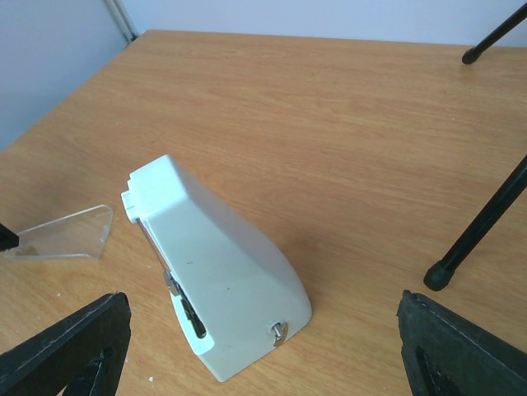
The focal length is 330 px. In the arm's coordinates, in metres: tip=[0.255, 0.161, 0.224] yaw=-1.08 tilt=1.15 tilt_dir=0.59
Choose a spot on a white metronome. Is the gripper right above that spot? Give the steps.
White metronome: at (240, 300)
Spot straight below the gripper: below the picture
Offset right in the picture ≈ -0.041 m
Offset up in the picture ≈ 0.050 m
Picture right, in the arm's axes = (cos(yaw), sin(yaw)) = (cos(-1.08), sin(-1.08)) = (0.471, -0.882)
Picture up, in the arm's axes = (-sin(yaw), cos(yaw)) = (0.882, 0.471)
Move = offset right · picture right + offset up · picture up = -0.041 · (0.471, -0.882) + 0.050 · (0.882, 0.471) = (0.025, 0.060) m
New position = tip + move = (0.255, 0.161) + (0.025, 0.060) = (0.280, 0.221) m
Length of the move = √(0.025² + 0.060²) = 0.065 m
Lined up (within 0.02 m)? 0.065 ≥ 0.02, so no
